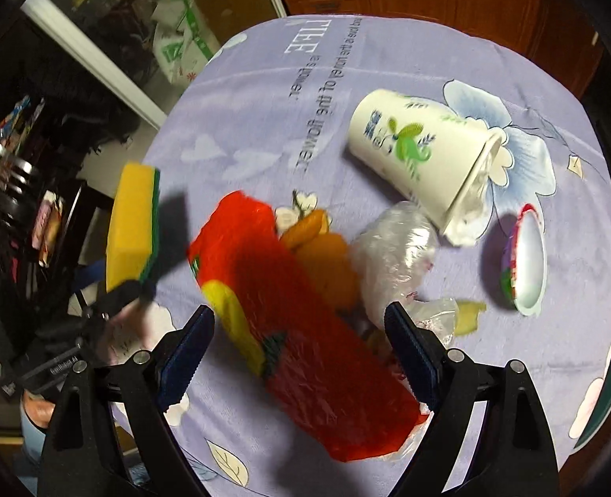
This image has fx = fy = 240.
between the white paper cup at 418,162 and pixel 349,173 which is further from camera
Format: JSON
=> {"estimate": "pixel 349,173"}
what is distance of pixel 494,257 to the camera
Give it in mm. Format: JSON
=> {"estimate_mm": 131}
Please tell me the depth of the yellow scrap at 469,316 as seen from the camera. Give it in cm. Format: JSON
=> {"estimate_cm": 12.2}
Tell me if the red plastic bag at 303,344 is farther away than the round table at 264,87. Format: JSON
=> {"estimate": false}
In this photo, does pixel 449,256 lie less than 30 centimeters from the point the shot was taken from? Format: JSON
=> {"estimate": true}
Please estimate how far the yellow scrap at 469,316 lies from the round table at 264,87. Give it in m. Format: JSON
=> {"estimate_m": 0.272}
